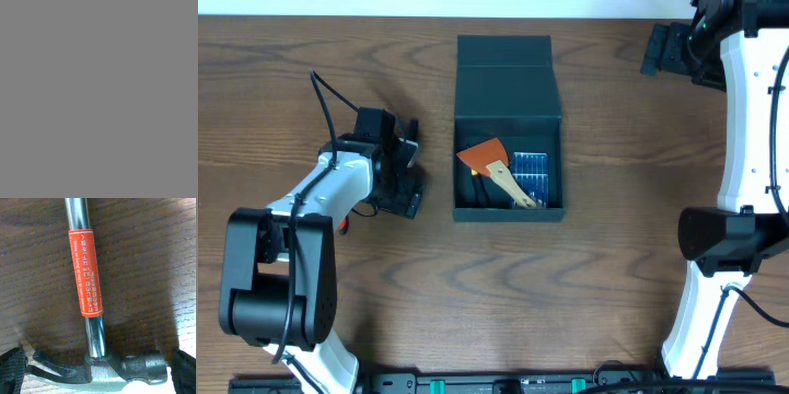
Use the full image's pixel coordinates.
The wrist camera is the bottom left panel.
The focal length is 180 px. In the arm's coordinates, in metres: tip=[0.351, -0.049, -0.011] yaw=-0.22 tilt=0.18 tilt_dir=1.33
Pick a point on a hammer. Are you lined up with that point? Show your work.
Hammer: at (89, 279)
Spot straight below the gripper: (97, 358)
Offset right in the image: about -0.004 m
Offset up in the image: about 0.044 m
Image right, in the arm's axes = (cos(yaw), sin(yaw)) = (cos(-0.22), sin(-0.22)) = (0.976, -0.218)
Image up, in the arm's axes = (-sin(yaw), cos(yaw)) = (0.218, 0.976)
Move = offset right * image right + offset up * image up = -0.004 * (0.976, -0.218) + 0.044 * (0.218, 0.976) = (0.006, 0.044) m
Goal = tip + move = (0.351, -0.049) + (0.006, 0.044) = (0.357, -0.005) m
Distance to move = sqrt(0.006^2 + 0.044^2) = 0.044 m
Lined up (within 0.02 m)? 0.044 >= 0.02, so no
